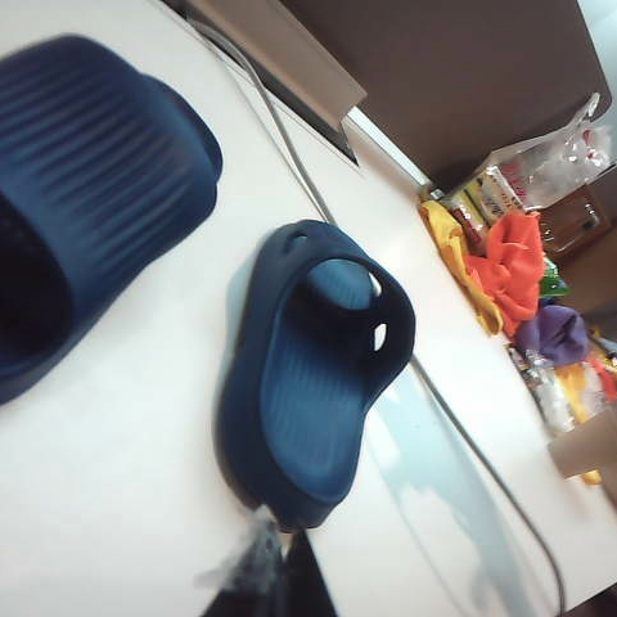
<question>Are my finger tips less than 42 centimetres off from the slipper at pixel (311, 366)?</question>
<answer>Yes</answer>
